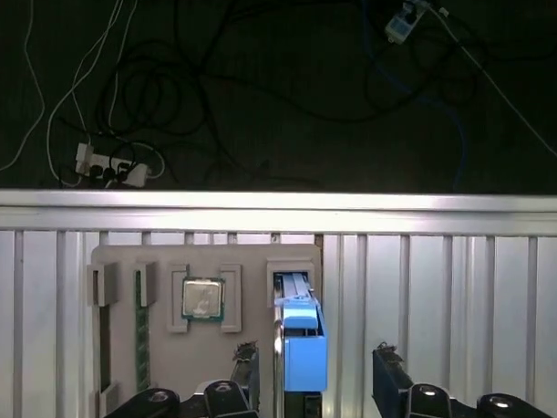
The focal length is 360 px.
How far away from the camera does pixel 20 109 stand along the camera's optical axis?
1.19 metres

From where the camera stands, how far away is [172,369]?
12.61 inches

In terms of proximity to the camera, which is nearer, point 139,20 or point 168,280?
point 168,280

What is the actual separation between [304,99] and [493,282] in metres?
0.94

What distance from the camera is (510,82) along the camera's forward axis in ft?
3.83

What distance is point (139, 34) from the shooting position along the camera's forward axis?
117.7 cm

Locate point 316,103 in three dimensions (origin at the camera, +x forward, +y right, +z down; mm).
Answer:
(1166, 124, -338)

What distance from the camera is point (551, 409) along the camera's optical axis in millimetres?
325

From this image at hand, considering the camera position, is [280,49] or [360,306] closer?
[360,306]

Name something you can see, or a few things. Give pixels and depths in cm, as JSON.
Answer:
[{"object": "grey holder", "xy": [164, 360], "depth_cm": 32.0}, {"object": "processor chip", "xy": [201, 297], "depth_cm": 30.9}, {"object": "memory stick", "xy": [140, 332], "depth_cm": 30.3}, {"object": "disk", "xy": [300, 344], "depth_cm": 17.1}]

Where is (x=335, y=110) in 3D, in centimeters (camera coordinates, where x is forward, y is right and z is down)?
(116.7, 18.5, -31.5)

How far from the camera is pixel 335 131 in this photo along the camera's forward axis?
3.831ft

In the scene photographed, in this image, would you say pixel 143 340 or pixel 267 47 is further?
pixel 267 47

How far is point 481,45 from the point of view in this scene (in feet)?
3.82

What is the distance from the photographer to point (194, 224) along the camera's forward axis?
331 millimetres

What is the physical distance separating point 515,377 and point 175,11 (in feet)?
4.21

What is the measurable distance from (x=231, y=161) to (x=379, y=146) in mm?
483

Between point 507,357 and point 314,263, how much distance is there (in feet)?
0.66
